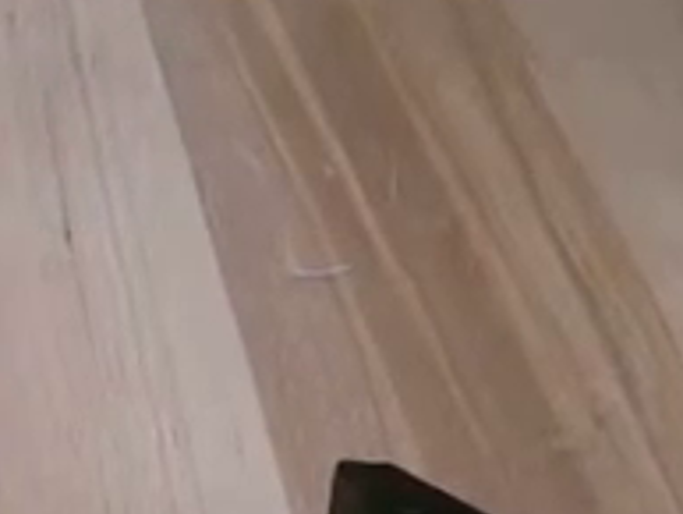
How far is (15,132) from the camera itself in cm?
17.5

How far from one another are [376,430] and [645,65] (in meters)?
0.071

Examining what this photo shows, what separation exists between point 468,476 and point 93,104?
0.259 feet

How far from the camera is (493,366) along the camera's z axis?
15.8 cm

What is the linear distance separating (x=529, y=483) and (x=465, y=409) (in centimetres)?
1.2

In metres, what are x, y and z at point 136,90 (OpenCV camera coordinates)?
(-0.032, -0.026, 0.180)

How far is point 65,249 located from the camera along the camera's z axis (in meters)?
0.164

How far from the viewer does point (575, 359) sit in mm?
159

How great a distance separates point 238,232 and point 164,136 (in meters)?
0.021

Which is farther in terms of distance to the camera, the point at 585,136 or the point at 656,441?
the point at 585,136

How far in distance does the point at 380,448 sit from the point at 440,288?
0.081ft

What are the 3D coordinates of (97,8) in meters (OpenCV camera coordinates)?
(-0.040, -0.041, 0.189)

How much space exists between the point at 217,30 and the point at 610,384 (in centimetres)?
8.0

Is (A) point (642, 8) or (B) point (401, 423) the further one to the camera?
(A) point (642, 8)

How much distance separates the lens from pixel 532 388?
15.7 cm

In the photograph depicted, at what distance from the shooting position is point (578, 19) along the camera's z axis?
19.0 cm

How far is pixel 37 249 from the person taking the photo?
0.164 meters

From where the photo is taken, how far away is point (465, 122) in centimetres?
17.9

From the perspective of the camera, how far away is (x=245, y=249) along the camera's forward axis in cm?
16.6

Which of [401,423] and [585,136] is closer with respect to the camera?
[401,423]

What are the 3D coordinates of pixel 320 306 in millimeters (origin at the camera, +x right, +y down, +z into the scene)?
(-3, 7, 162)
